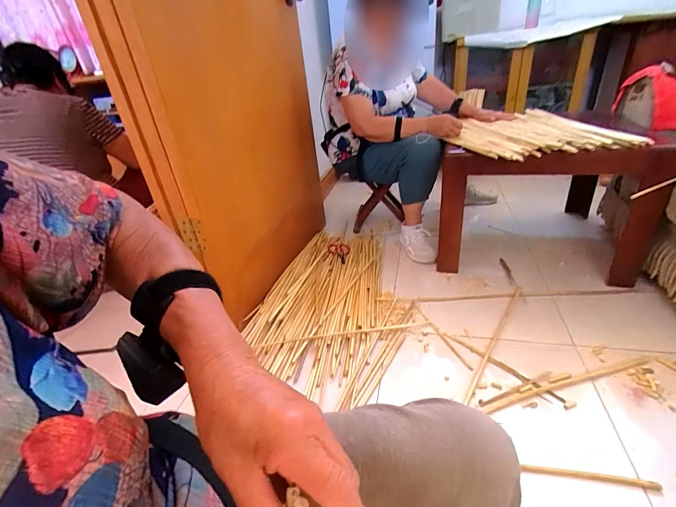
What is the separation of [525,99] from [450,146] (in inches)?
41.72

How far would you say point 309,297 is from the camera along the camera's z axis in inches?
45.10

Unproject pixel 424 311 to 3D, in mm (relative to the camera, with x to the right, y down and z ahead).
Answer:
(270, 179, 1047)

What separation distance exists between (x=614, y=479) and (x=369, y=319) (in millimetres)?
629

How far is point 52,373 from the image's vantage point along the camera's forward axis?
0.644 feet

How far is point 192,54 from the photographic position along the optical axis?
1265mm

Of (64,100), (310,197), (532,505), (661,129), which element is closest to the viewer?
(532,505)

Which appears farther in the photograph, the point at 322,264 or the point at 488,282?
the point at 322,264

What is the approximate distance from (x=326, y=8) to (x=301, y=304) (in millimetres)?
1963

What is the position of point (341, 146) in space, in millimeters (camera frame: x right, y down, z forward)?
(16, -453, 1436)

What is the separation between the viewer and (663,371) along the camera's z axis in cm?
76.7

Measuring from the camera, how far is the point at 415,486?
28.8 centimetres

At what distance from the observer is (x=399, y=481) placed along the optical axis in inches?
11.50

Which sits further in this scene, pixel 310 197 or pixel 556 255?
pixel 310 197

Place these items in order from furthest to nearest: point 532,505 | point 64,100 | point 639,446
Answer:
point 64,100 → point 639,446 → point 532,505

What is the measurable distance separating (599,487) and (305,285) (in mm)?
899

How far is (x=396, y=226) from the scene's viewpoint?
1.645 metres

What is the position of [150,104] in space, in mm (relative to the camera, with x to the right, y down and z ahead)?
(-422, -336, 761)

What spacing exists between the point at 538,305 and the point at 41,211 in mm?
1123

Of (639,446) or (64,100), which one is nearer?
(639,446)

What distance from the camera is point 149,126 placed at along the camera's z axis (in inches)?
30.95

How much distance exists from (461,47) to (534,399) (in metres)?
1.544

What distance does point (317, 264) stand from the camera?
132.0 centimetres
